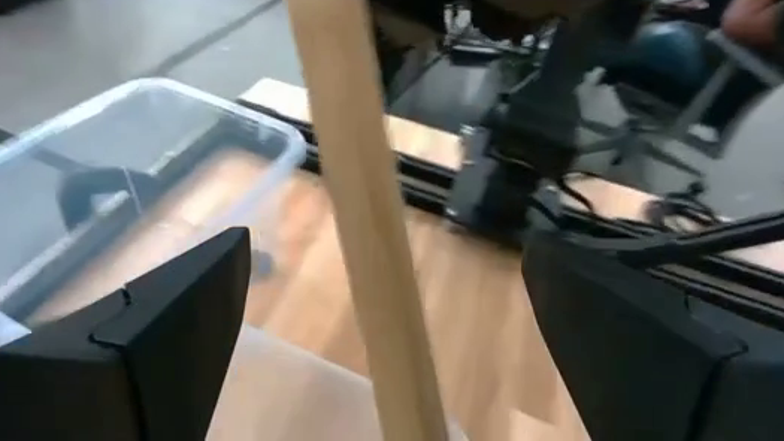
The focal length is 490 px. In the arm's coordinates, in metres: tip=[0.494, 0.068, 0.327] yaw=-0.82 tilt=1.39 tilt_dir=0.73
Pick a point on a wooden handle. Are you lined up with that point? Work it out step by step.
Wooden handle: at (357, 172)
Going straight down, the gripper lands at: (384, 283)
Error right in the image ≈ -0.009 m
Error up in the image ≈ 0.011 m
Image right, in the arm's axes = (cos(yaw), sin(yaw)) = (cos(-0.82), sin(-0.82)) = (0.682, -0.731)
Image up, in the arm's axes = (-sin(yaw), cos(yaw)) = (0.731, 0.682)
Move = error right × image right + error up × image up = -0.009 × (0.682, -0.731) + 0.011 × (0.731, 0.682) = (0.002, 0.014) m
Goal = tip + move = (0.494, 0.068) + (0.002, 0.014) = (0.496, 0.082) m
Length of the move = √(0.002² + 0.014²) = 0.014 m
Lined up (within 0.02 m)? 0.014 < 0.02, so yes
